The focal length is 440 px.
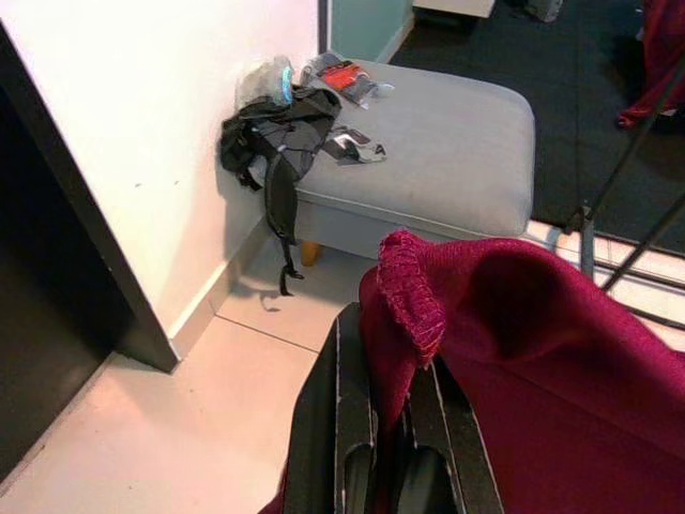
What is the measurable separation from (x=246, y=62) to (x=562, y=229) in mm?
976

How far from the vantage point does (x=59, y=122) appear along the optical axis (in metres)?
0.512

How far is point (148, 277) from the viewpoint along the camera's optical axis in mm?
757

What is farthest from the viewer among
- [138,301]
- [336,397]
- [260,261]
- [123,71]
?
[260,261]

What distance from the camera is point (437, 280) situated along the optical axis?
0.078 m

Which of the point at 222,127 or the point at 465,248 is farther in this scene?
the point at 222,127

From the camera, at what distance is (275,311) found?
1053 millimetres

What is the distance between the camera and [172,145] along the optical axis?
2.320 ft

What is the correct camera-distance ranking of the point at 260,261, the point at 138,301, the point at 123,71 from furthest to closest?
the point at 260,261 > the point at 138,301 > the point at 123,71

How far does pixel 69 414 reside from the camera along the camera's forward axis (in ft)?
2.789

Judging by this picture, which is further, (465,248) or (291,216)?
(291,216)

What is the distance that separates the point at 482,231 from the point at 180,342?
65.2 centimetres

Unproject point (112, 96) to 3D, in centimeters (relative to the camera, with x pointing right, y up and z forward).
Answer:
(-30.3, 20.7, 57.1)

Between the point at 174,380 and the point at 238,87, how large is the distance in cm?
61.6

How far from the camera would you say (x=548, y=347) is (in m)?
0.081

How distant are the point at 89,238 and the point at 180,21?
0.343 meters

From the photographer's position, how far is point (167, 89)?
2.165ft

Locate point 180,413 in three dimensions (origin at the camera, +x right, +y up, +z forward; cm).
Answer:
(-33.1, -31.9, 88.1)

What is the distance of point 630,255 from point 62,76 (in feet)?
3.013

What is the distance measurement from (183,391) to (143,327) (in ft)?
0.620

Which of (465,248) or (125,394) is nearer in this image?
(465,248)

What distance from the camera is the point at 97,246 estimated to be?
63.4 cm

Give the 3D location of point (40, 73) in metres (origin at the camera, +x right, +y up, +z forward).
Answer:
(-0.329, 0.196, 0.473)
